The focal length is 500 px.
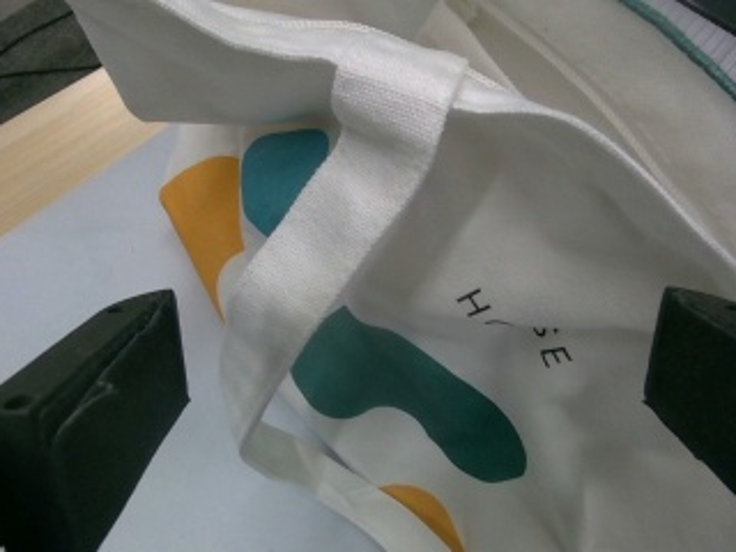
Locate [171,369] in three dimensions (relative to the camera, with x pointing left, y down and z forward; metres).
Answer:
(0.033, 0.016, 0.084)

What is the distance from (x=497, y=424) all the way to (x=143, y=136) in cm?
31.7

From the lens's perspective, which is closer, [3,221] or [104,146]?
[3,221]

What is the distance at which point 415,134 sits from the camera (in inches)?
3.52

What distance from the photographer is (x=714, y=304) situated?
83 mm

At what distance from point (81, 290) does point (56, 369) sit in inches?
10.54

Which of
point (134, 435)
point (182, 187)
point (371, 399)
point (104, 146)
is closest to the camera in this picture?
point (134, 435)

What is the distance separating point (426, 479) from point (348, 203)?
0.194 m

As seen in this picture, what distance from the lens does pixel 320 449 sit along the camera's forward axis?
0.881 ft

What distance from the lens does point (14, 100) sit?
1149mm

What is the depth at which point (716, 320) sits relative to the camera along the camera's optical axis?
0.079 metres

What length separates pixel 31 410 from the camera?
5.6cm

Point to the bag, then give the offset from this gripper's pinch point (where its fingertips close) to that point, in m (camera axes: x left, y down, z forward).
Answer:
(520, 286), offset (-0.039, -0.004, 0.043)

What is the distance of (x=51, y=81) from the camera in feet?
3.880

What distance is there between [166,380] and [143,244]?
0.848 ft

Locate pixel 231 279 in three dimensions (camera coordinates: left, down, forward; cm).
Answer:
(7.4, 0.2, 27.1)

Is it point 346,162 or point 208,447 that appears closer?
point 346,162

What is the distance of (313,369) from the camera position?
252 mm
